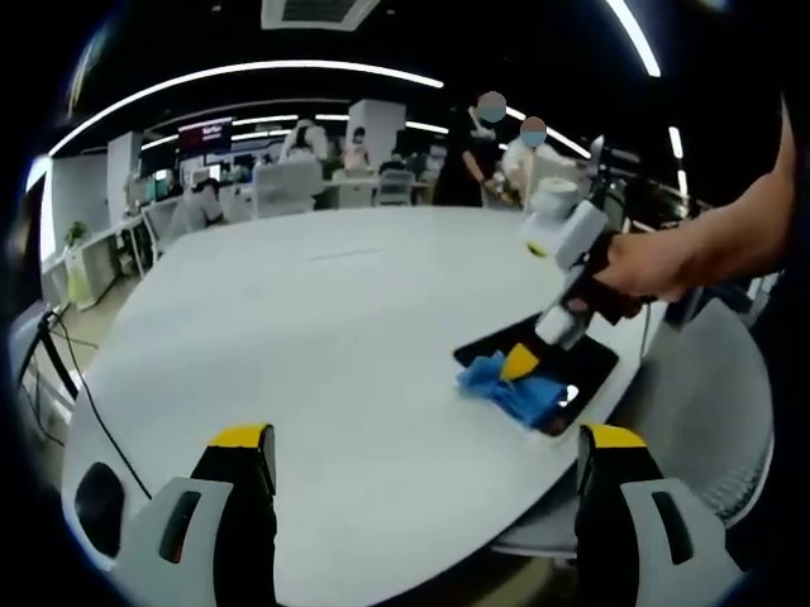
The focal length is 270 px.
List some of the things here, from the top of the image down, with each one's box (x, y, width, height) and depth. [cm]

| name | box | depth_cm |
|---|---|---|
| white office chair | [253, 161, 71, 57] | 169.9 |
| white office chair | [373, 169, 42, 37] | 314.6 |
| blue cloth | [457, 352, 110, 75] | 23.4 |

